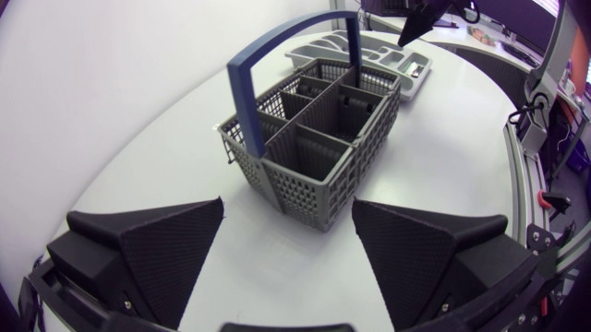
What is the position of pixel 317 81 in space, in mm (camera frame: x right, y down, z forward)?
(44, -100, 291)

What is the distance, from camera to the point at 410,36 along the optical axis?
0.285 m

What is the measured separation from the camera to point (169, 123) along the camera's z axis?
0.513 m

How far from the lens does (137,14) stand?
0.383m

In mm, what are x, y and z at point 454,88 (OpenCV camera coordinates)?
(450, -165, 409)

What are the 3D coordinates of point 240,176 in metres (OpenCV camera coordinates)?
(-0.076, 0.043, 0.338)

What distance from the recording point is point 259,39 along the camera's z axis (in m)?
0.147

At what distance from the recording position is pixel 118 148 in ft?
1.589

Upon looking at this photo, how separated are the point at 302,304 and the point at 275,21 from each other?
101.1 cm

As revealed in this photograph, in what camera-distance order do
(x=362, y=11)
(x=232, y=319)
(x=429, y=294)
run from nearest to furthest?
(x=429, y=294)
(x=232, y=319)
(x=362, y=11)

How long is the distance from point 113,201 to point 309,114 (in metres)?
0.464

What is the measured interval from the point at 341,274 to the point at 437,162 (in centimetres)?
23.5

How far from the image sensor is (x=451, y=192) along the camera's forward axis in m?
0.239

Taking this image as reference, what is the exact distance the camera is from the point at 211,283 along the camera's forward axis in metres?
0.219

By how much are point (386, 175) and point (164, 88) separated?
25.40 inches

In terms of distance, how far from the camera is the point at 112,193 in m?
0.366

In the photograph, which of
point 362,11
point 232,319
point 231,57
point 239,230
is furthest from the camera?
point 362,11

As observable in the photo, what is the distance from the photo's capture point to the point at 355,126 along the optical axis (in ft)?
0.964

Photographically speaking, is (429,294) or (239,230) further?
(239,230)

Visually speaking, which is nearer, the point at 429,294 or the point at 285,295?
the point at 429,294

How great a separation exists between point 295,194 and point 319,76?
23.2 cm

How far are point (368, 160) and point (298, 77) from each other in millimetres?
165

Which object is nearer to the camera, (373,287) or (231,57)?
(373,287)
